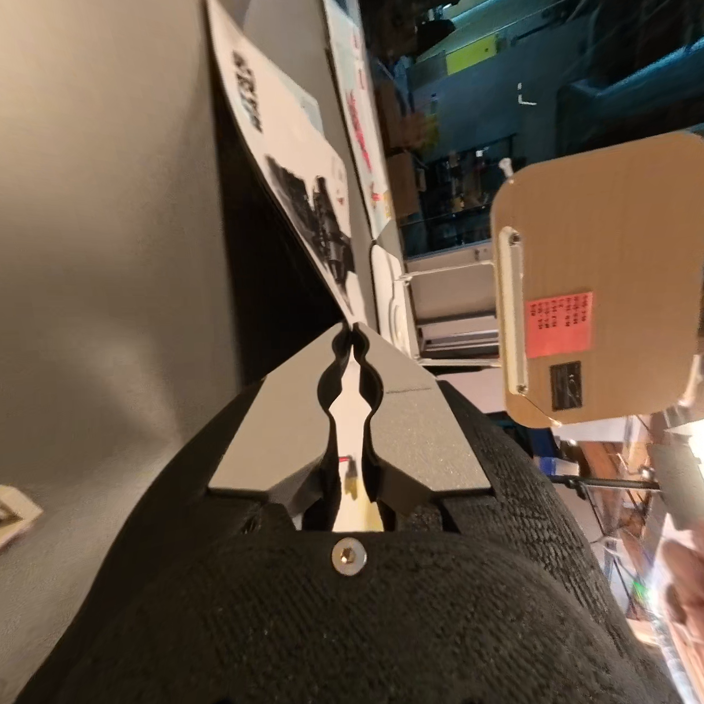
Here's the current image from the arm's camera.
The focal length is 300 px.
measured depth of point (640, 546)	4.37 metres.
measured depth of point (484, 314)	4.03 metres.
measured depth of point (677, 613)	4.03 metres.
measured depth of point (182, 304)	0.13 metres.
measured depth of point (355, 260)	0.33 metres.
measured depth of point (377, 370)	0.10 metres.
